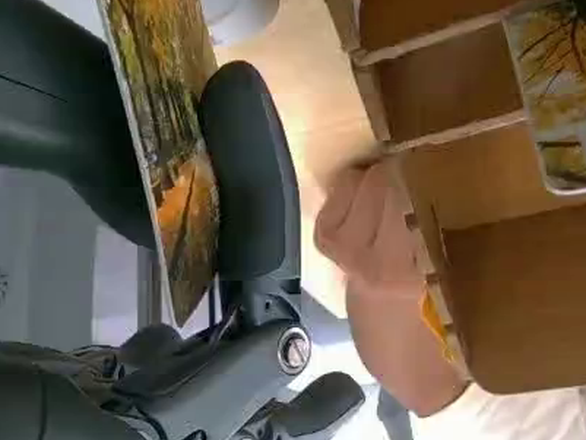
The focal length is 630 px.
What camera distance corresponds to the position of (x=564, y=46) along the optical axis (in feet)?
0.406

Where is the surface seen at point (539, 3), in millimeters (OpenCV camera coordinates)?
(50, -44, 134)

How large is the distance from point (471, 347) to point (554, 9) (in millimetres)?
136

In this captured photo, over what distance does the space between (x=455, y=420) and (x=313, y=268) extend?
0.232m

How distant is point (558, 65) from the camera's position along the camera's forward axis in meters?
0.120

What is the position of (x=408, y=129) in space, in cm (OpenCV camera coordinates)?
(2.8, -2.2, 16.2)

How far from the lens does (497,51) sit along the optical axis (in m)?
0.163

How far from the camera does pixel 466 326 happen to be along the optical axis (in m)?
0.240

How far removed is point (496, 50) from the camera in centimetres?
16.3

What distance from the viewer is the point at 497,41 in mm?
163

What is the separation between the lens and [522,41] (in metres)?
0.129

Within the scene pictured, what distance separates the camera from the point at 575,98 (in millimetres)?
112

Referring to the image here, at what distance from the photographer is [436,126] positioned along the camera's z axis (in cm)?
16.0

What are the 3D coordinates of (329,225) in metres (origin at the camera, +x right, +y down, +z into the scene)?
(0.022, 0.004, 0.401)
